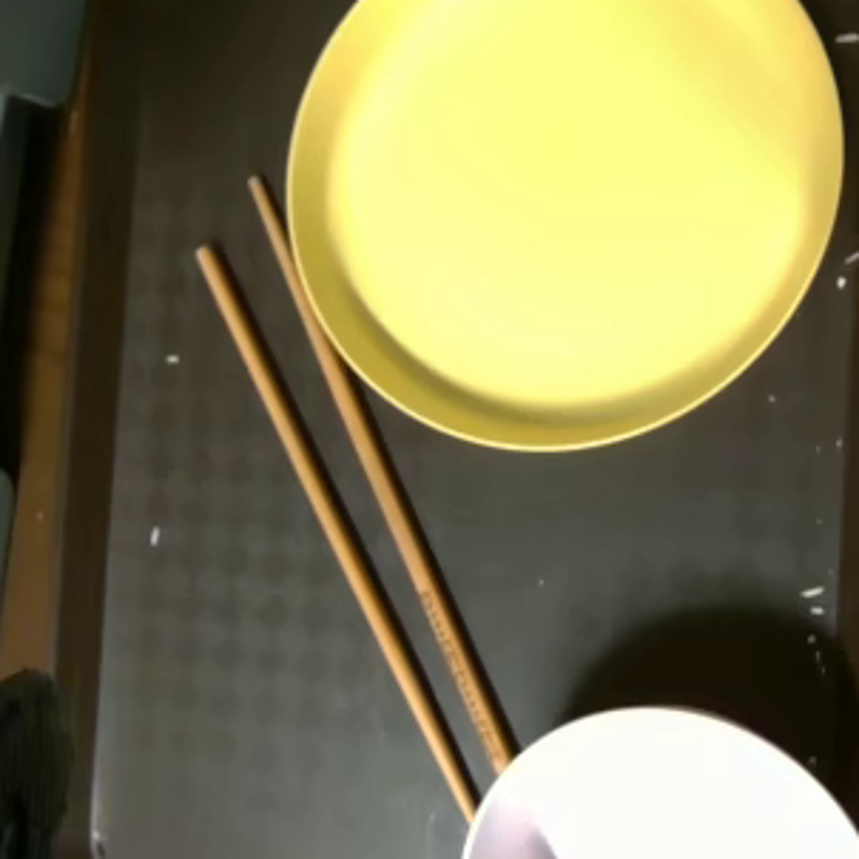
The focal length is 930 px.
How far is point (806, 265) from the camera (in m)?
0.28
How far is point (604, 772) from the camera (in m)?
0.29
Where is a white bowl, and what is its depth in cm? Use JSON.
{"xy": [655, 831], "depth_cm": 29.9}
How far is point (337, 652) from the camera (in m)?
0.33
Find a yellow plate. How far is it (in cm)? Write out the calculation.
Location: (567, 169)
Opposite edges: (291, 180), (840, 180)
Span in the image = 840 - 291 = 549 px
Actual span ≈ 18.5 cm
Depth = focal length × actual span / span in the image = 930 × 18.5 / 549 = 31.3 cm
